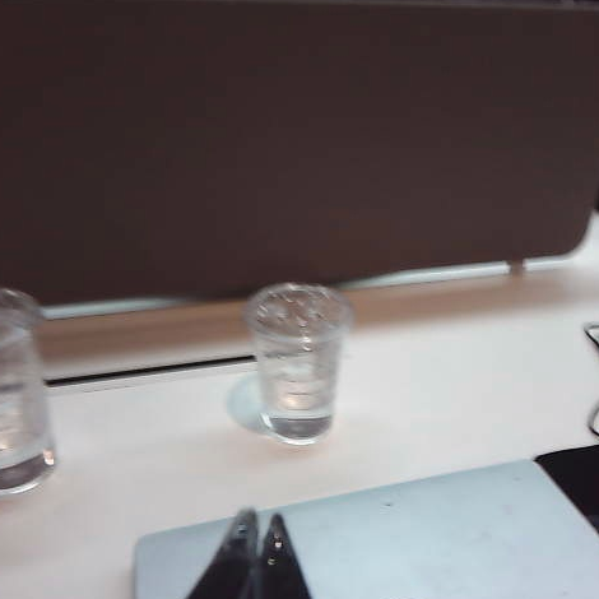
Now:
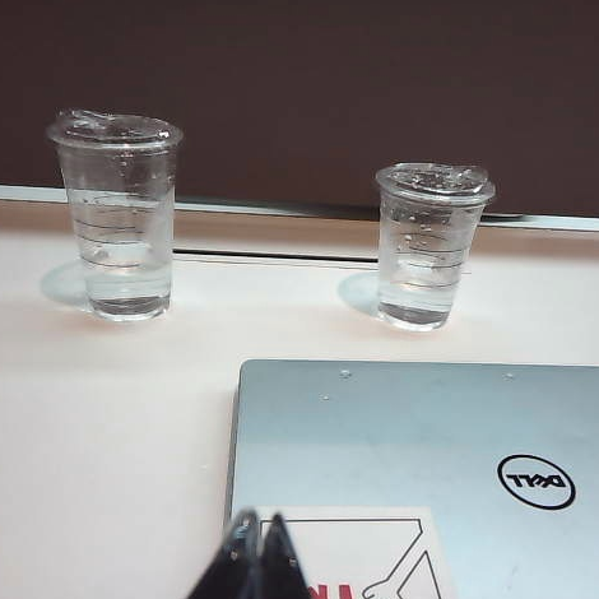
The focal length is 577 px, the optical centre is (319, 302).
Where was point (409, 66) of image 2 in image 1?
[267, 164]
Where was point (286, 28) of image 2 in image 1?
[138, 143]
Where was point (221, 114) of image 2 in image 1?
[84, 227]
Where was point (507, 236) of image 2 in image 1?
[381, 299]
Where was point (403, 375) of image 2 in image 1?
[290, 520]
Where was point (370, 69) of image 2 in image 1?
[229, 170]
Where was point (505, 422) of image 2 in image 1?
[382, 559]
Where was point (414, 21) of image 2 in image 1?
[265, 123]
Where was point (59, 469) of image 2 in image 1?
out of view
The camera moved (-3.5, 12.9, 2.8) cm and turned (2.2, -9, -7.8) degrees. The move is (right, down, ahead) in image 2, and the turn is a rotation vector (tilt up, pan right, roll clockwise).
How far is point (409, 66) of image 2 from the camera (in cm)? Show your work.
Same point in image 1: (267, 164)
Lens distortion: small
Corrected for the turn = (267, 164) rotated by (-2.2, 9, 7.8) degrees = (375, 188)
Disparity in y = 188 - 66 = 122 px
Pixels from centre = 188 - 302 = -114 px
Depth = (focal length × move down - pixels from centre × move ahead) / disparity = (577 × 12.9 - (-114) × 2.8) / 122 = (7443.3 - (-319.2)) / 122 = 7762.5 / 122 = 63.6 cm
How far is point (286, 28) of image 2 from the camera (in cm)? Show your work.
Same point in image 1: (138, 143)
Lens distortion: small
Corrected for the turn = (138, 143) rotated by (-2.2, 9, 7.8) degrees = (255, 155)
Disparity in y = 155 - 28 = 127 px
Pixels from centre = 155 - 302 = -147 px
Depth = (focal length × move down - pixels from centre × move ahead) / disparity = (577 × 12.9 - (-147) × 2.8) / 127 = (7443.3 - (-411.6)) / 127 = 7854.9 / 127 = 61.8 cm
